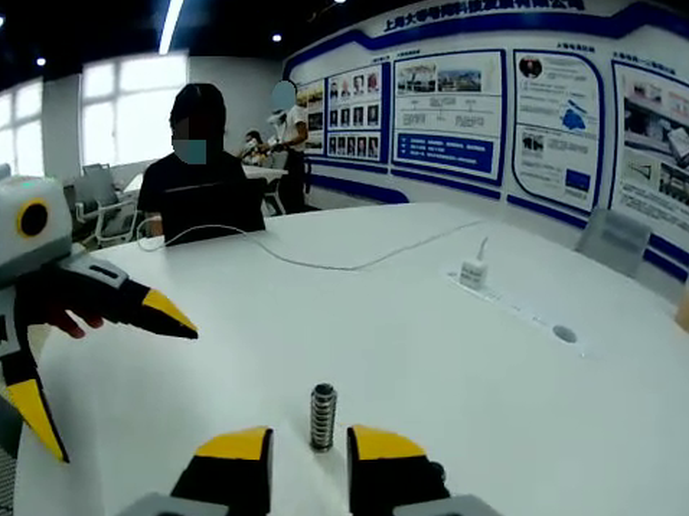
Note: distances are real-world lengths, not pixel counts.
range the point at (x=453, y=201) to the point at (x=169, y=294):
96.6 in
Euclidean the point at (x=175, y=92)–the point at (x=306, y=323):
184.3 in
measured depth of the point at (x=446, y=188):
97.5 in
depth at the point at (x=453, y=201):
96.4 in
